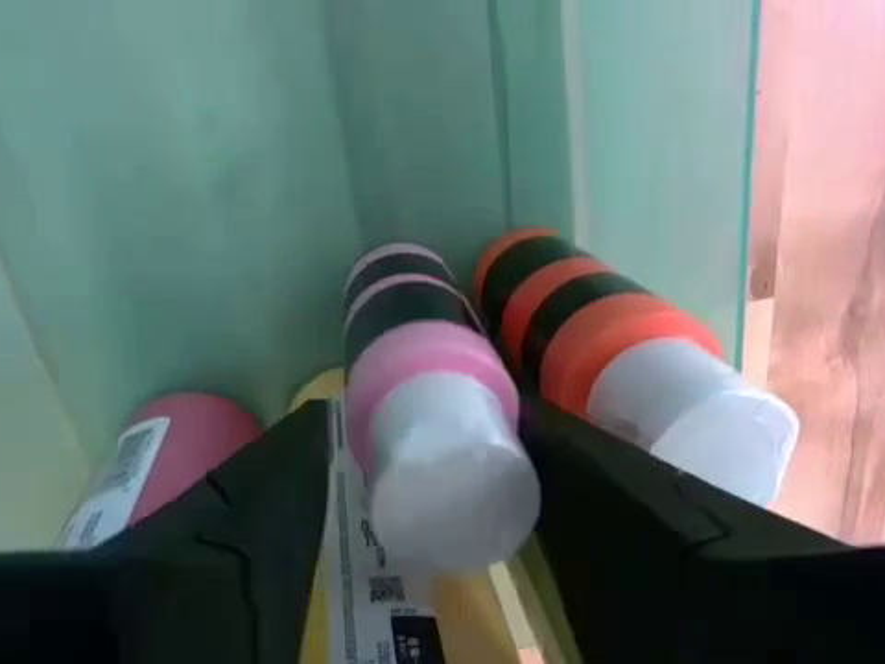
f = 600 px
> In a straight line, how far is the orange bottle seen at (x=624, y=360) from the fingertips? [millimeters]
36
